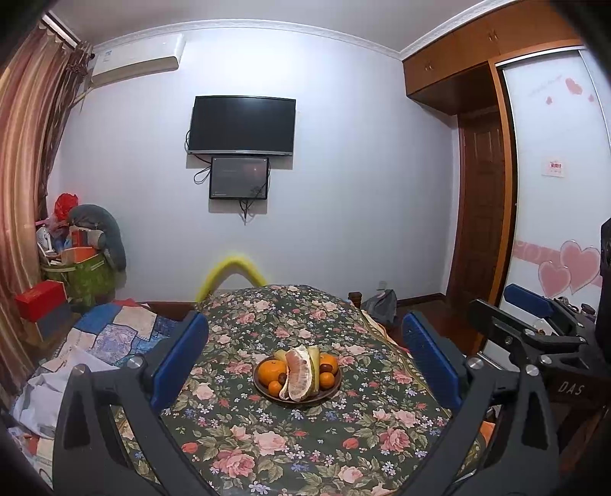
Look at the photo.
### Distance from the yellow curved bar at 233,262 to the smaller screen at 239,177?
0.59 m

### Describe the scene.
A plate of fruit sits on a dark floral cloth in the middle of a room, with black and blue robot arms reaching in from the sides. Two dark screens and an air conditioner are mounted on the white wall behind. Curtains and a pile of belongings are on the left, and a wooden door and a white panel with pink hearts are on the right.

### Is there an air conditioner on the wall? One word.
Yes

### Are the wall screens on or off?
They look off.

